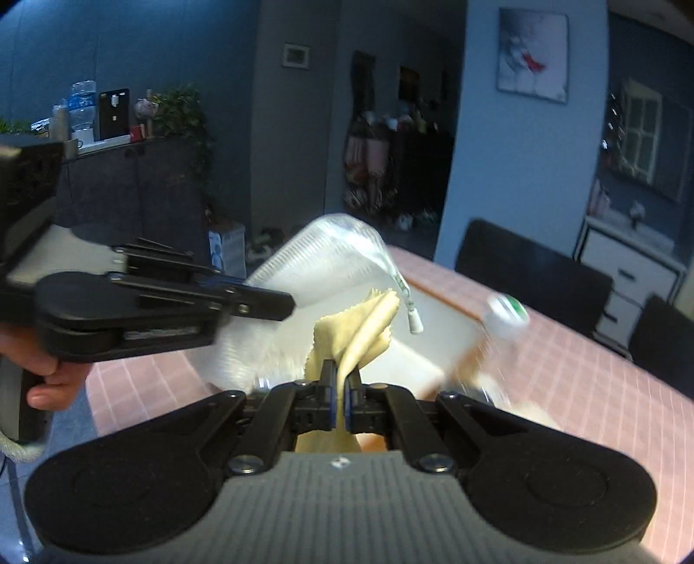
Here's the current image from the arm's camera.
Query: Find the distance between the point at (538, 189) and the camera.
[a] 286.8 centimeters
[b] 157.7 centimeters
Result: b
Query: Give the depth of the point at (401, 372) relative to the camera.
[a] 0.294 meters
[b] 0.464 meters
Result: b
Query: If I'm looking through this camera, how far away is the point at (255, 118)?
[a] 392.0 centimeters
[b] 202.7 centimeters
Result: b
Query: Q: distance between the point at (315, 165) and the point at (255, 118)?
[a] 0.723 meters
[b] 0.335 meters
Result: a
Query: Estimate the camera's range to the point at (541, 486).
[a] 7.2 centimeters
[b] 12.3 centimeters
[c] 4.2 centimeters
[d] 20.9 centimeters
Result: c
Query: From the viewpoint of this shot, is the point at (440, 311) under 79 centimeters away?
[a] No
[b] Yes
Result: b
